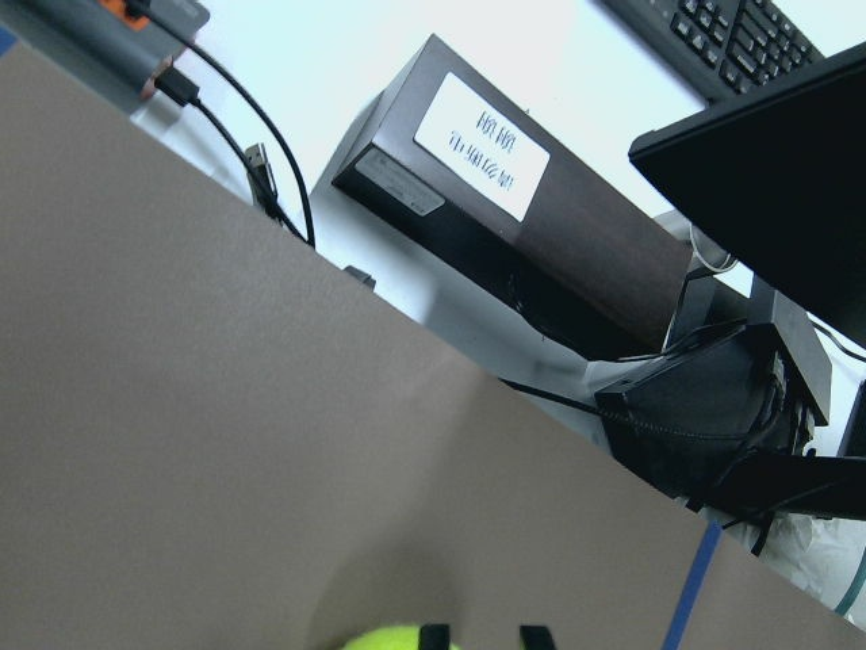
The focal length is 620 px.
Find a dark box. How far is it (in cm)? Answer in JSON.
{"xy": [447, 161], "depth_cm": 35.5}
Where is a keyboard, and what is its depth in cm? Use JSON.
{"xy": [728, 48], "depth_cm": 57.7}
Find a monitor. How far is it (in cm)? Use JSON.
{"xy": [765, 169], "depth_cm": 28.0}
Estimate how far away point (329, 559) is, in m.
0.261
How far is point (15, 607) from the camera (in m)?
0.210
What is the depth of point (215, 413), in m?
0.248
